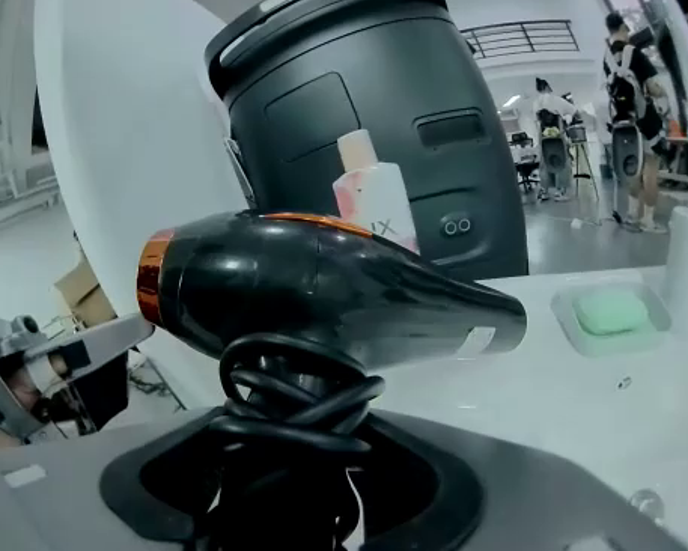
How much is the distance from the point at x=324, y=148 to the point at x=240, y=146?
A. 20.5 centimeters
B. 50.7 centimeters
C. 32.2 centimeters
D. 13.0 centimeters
A. 20.5 centimeters
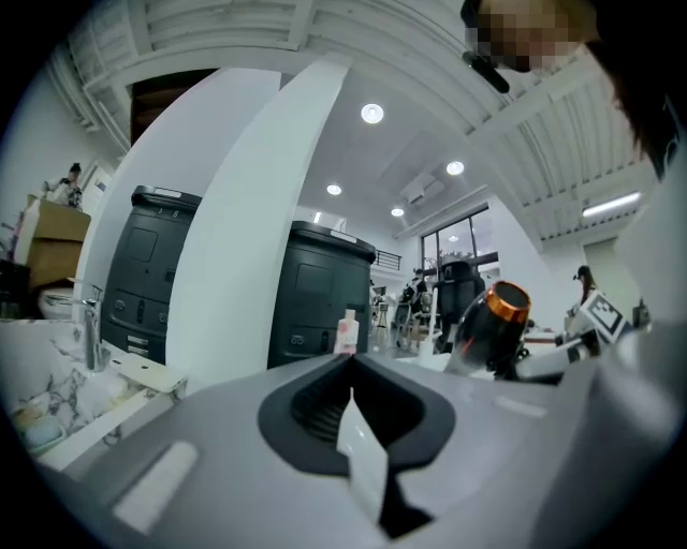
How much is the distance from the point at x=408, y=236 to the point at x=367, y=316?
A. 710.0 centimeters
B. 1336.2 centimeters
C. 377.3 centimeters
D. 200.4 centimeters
A. 710.0 centimeters
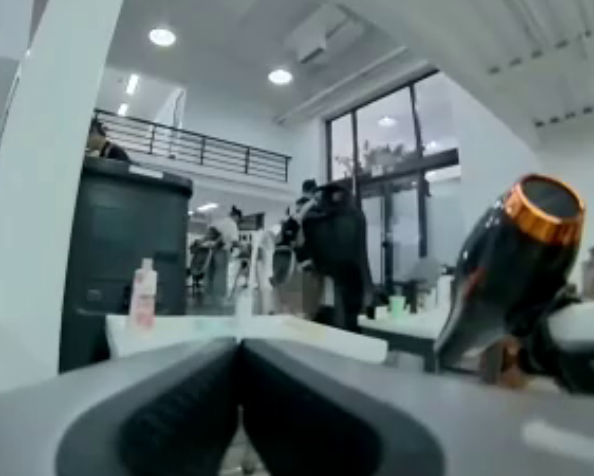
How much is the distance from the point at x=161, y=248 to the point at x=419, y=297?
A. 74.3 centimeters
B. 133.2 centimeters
B. 133.2 centimeters
